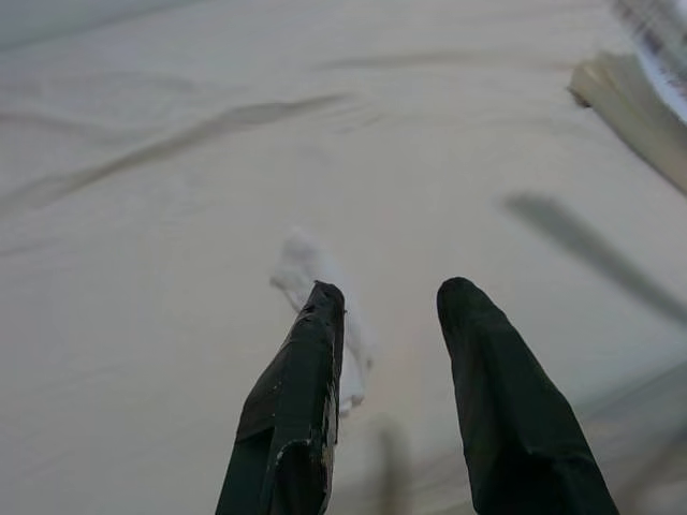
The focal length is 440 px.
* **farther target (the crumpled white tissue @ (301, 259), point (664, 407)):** crumpled white tissue @ (301, 259)
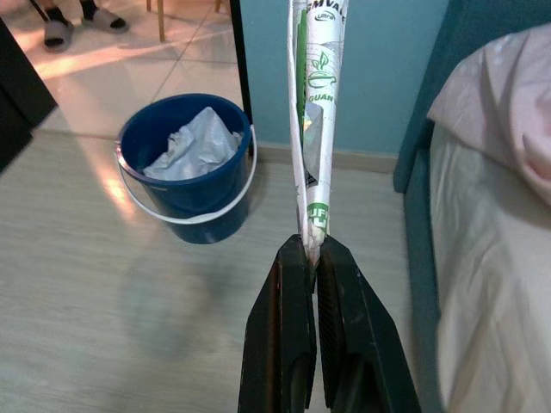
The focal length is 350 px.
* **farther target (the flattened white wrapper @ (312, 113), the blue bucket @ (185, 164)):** blue bucket
